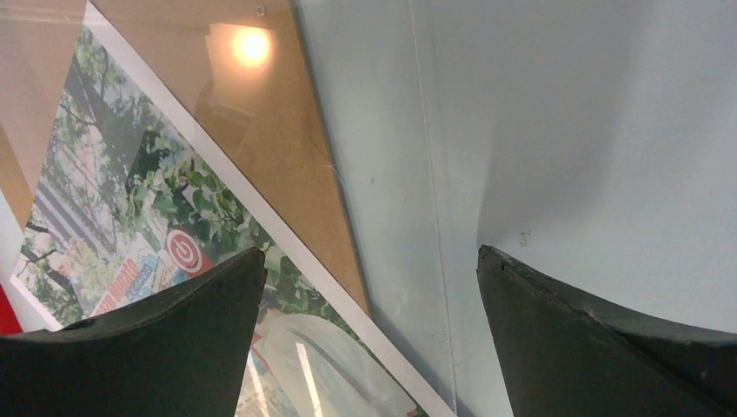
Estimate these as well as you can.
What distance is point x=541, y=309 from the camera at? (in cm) 9.3 centimeters
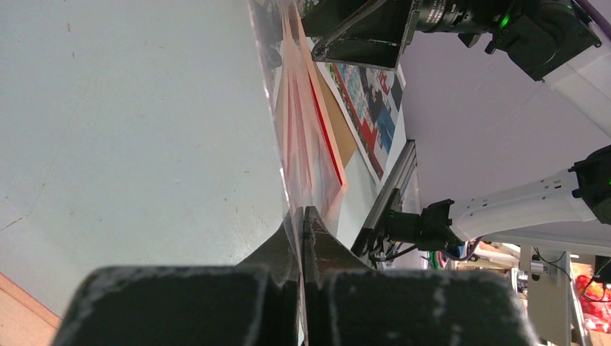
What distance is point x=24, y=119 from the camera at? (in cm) 15.9 centimeters
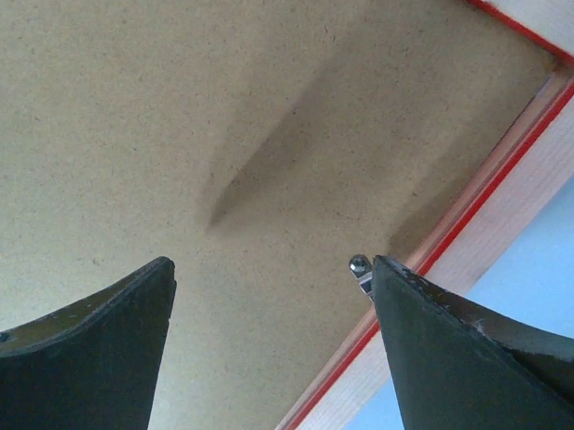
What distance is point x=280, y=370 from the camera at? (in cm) 19.0 centimeters
